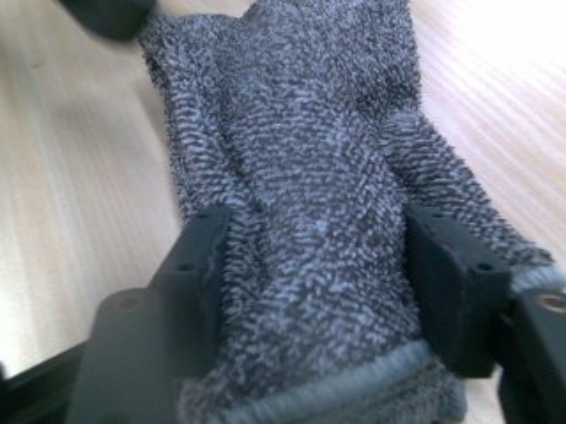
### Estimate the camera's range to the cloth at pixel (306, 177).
9.1 centimeters.

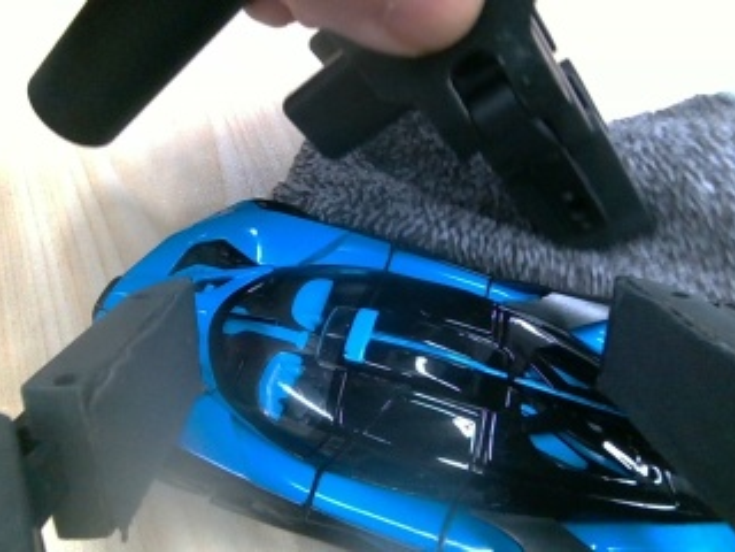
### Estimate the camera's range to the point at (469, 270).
12.0 centimeters.

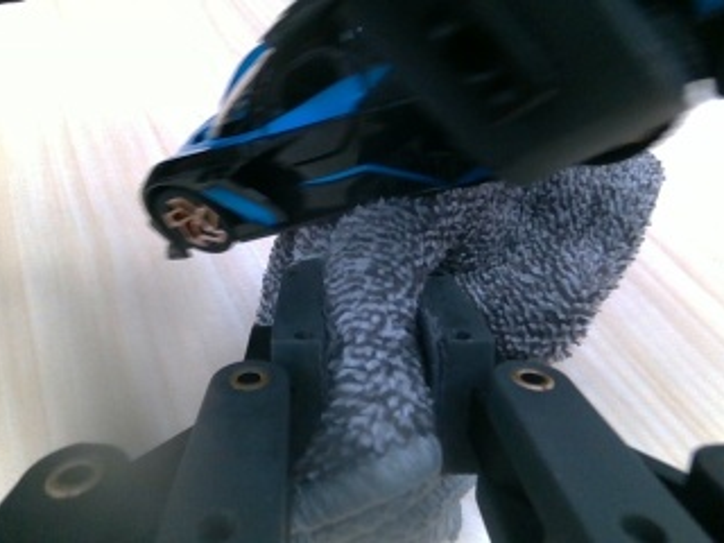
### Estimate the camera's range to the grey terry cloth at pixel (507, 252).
10.2 centimeters.

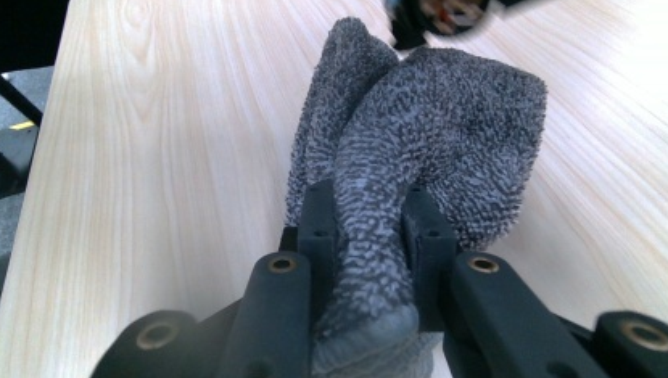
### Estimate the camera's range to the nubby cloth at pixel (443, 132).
10.4 centimeters.

